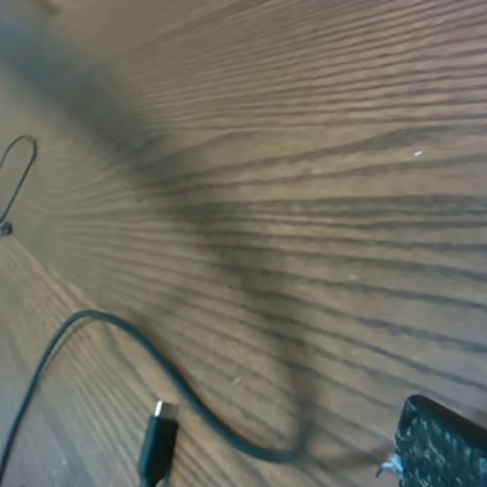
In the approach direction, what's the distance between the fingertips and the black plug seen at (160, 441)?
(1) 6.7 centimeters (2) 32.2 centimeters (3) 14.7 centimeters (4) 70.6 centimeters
(1)
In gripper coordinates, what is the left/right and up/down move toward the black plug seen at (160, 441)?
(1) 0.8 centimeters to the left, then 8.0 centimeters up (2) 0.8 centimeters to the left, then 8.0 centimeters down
(2)
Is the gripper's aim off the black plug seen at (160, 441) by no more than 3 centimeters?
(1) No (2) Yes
(1)
